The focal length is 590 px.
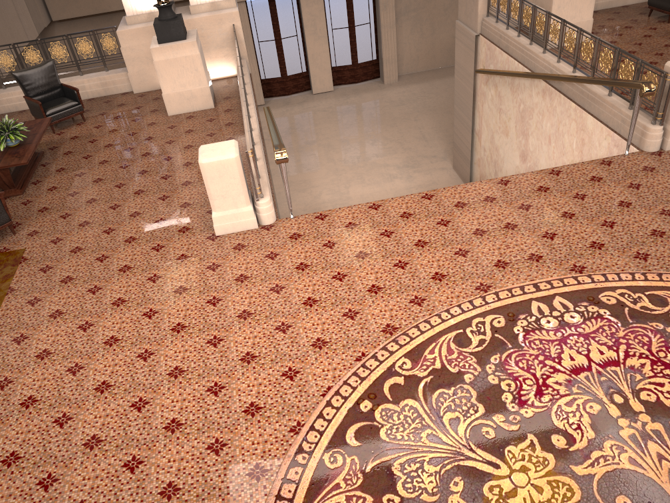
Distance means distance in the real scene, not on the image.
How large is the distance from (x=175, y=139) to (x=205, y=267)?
331cm

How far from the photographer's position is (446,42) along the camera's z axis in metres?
18.1

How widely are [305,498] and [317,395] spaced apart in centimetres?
83

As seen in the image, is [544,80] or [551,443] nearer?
[551,443]

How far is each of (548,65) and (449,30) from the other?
404 inches

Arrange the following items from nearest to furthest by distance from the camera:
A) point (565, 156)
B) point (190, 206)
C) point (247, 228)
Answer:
1. point (247, 228)
2. point (190, 206)
3. point (565, 156)

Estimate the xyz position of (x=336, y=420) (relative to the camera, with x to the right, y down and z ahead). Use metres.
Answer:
(0.01, 1.15, 3.92)

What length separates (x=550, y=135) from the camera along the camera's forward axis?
852 centimetres

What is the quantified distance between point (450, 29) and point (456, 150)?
6.80 meters

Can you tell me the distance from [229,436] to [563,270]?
3063mm

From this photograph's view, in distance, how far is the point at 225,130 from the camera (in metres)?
8.37

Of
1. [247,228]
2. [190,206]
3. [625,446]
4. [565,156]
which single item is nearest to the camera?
[625,446]

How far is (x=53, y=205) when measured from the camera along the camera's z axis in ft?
23.3

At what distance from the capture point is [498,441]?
11.9 feet

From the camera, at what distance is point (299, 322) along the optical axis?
15.8 ft

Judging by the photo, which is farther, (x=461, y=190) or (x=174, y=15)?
(x=174, y=15)

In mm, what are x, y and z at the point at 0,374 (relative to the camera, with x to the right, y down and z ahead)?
(-2719, 999, 4690)

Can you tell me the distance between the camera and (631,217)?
5506mm

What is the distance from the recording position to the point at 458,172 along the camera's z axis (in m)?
12.8

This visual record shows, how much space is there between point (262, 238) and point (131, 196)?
206cm

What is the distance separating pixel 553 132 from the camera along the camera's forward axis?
8410 millimetres

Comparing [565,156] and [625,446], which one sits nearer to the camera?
[625,446]

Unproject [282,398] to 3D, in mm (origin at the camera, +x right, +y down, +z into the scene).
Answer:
(-378, 1055, 4128)
